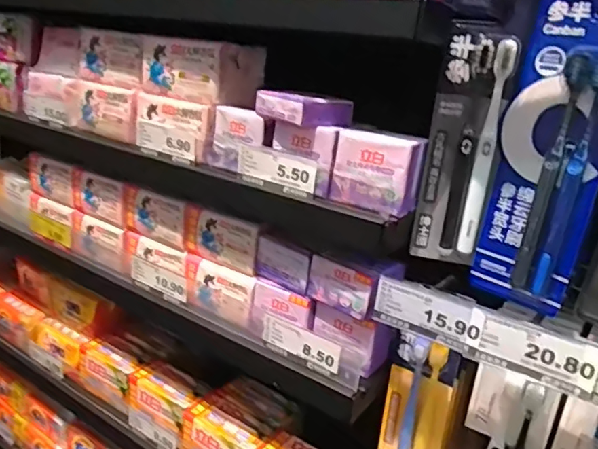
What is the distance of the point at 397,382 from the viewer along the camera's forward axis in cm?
55.4

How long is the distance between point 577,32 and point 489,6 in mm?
71

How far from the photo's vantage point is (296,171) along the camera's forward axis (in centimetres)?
50.1

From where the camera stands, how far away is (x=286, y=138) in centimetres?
50.9

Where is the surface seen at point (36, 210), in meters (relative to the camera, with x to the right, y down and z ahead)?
(-0.377, -0.021, 0.745)

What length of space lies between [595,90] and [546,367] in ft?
0.679

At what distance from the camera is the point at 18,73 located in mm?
731

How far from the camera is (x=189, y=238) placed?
2.020 feet

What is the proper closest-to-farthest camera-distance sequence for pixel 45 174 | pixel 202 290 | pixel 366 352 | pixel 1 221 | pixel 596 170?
pixel 596 170 < pixel 366 352 < pixel 202 290 < pixel 45 174 < pixel 1 221

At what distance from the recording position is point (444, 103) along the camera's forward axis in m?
0.466

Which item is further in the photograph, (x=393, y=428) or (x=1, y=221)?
(x=1, y=221)

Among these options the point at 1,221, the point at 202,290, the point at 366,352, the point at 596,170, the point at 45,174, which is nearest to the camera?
the point at 596,170

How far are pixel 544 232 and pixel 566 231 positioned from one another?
16 millimetres

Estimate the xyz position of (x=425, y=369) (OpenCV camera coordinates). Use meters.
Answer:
(0.122, 0.140, 0.523)

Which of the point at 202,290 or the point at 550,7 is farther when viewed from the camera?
the point at 202,290

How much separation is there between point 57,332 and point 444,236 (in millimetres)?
637

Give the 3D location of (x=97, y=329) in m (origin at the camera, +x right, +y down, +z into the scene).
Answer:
(-0.318, 0.166, 0.822)

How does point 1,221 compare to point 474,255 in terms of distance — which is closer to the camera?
point 474,255

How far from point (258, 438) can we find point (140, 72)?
0.460 metres

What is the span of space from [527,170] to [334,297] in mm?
202

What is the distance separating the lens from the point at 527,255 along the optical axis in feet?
1.462

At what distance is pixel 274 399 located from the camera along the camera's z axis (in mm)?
714

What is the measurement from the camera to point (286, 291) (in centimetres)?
55.0
